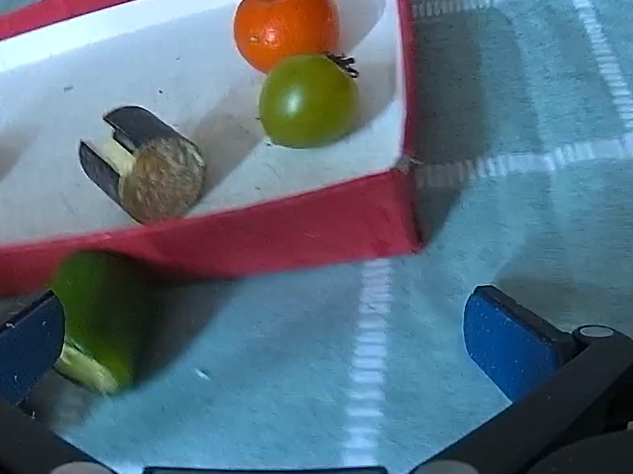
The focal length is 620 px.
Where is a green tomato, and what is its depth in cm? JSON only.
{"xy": [310, 97], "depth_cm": 20.3}
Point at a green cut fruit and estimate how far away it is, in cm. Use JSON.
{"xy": [106, 292], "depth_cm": 16.6}
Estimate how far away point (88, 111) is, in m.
0.290
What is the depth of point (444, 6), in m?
0.266
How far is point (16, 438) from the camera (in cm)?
6.2
